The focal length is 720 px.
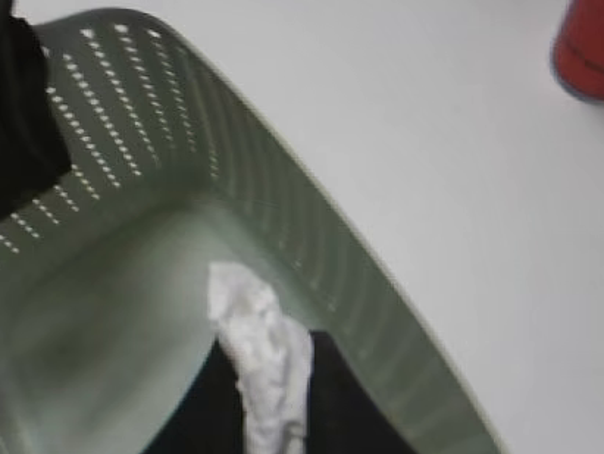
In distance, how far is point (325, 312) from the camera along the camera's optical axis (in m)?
0.349

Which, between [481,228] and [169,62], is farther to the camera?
[481,228]

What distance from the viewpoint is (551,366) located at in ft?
1.116

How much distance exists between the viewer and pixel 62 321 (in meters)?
0.355

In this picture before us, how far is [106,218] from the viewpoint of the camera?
36.3 centimetres

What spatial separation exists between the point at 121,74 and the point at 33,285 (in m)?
0.137

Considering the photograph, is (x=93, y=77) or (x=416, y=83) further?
(x=416, y=83)

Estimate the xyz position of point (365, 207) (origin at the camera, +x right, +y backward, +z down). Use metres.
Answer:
(0.033, -0.378, -0.010)

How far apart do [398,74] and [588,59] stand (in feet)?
0.320

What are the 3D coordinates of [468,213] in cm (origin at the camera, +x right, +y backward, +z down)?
(8.5, -37.4, -0.7)

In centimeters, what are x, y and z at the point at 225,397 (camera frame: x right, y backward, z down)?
(-1.0, -9.5, 2.3)

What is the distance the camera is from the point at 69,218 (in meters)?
0.348

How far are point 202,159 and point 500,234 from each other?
154 millimetres

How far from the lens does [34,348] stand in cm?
35.1

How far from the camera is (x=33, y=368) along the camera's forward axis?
13.66 inches

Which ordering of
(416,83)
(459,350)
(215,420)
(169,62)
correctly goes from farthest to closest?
(416,83) → (459,350) → (169,62) → (215,420)

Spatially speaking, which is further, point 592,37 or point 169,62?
point 592,37

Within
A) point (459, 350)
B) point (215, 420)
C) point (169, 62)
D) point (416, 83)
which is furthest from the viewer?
point (416, 83)

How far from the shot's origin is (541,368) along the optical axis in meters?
0.340

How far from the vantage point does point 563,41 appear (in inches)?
15.01

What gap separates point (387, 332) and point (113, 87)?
159 millimetres

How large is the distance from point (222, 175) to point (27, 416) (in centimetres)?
14.7

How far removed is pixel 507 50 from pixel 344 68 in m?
0.092
